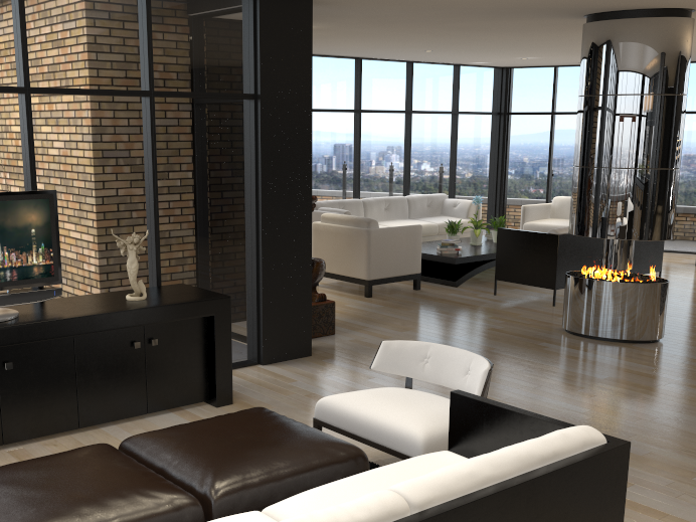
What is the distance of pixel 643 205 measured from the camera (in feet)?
24.8

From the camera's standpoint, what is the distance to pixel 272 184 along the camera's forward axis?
6725 mm

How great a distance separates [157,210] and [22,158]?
980 mm

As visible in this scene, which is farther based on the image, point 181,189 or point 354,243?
point 354,243

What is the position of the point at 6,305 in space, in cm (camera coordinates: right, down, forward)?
(-199, 26, 510)

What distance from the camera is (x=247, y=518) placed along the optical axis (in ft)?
9.72

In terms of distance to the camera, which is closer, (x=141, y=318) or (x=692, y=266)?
(x=141, y=318)

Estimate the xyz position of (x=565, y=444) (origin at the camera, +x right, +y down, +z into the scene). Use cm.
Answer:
(73, 61, 296)

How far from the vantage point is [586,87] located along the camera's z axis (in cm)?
775

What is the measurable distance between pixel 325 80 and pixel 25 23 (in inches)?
273

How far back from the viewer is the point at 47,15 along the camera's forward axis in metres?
5.58

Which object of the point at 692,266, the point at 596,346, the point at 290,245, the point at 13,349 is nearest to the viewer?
the point at 13,349

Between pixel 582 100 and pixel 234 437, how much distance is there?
5.14m

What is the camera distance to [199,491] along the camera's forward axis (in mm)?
3412

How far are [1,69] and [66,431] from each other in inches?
88.0

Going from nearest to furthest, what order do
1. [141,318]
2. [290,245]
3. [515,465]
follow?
[515,465] → [141,318] → [290,245]

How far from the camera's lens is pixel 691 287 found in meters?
10.6

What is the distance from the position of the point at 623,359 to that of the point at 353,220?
364cm

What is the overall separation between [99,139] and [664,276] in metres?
7.91

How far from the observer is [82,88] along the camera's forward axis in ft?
19.0

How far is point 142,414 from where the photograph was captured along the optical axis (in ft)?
18.1

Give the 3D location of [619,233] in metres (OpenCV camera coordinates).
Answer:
(2.29, -0.22, 7.65)

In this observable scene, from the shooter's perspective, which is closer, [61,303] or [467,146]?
[61,303]
